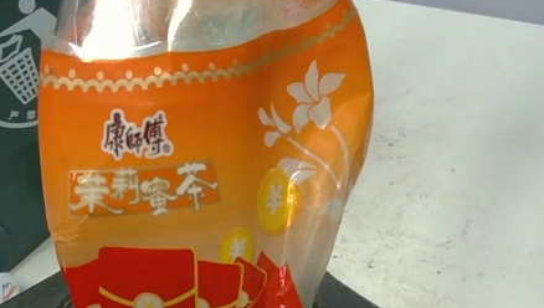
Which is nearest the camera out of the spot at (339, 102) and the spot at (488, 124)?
spot at (339, 102)
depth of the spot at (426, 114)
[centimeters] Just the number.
59.5
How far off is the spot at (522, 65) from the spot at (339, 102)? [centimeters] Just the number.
61.3
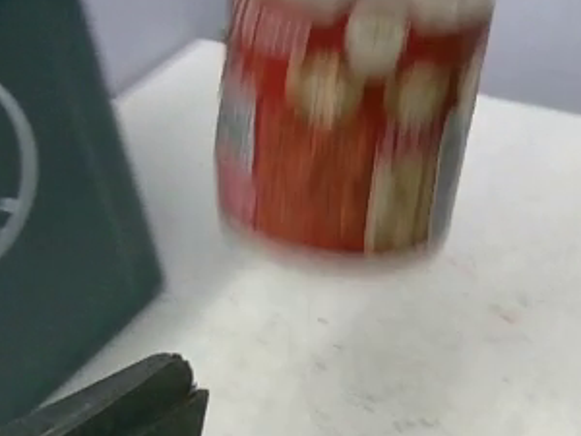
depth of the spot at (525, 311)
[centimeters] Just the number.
56.7
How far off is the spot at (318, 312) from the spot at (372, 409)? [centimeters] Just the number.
9.9
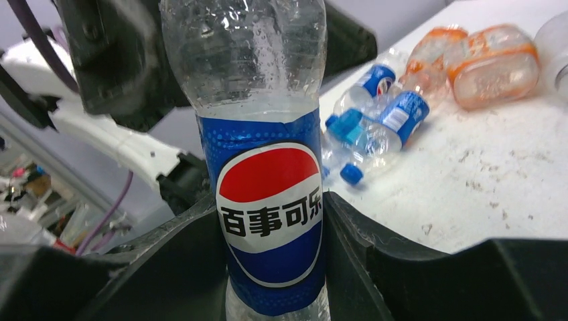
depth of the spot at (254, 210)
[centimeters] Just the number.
9.6
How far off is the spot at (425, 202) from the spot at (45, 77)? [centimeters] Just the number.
49.8
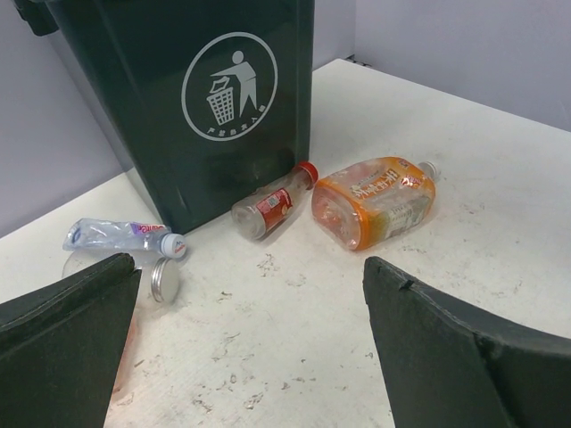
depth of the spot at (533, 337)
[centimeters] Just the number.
7.6
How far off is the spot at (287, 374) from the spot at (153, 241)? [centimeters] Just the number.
24.4
